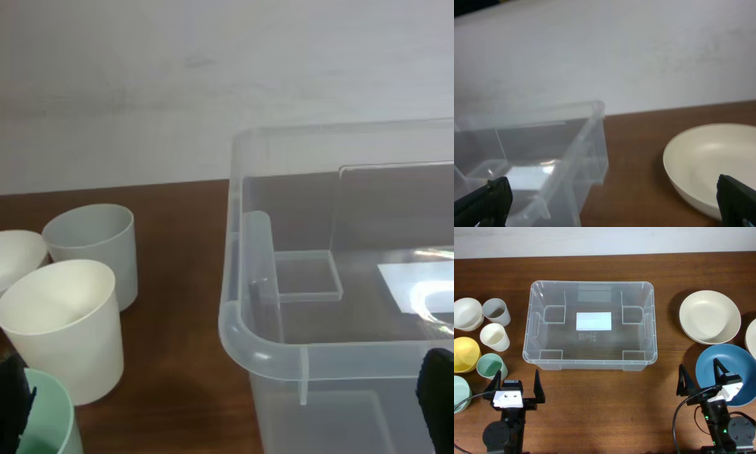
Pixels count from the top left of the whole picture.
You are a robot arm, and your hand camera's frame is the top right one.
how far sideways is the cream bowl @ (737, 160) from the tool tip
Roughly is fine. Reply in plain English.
The left/right displacement of the cream bowl @ (737, 160) relative to the tool tip is 228 millimetres right.

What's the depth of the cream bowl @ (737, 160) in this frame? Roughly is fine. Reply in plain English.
The estimated depth of the cream bowl @ (737, 160) from the camera is 364 millimetres.

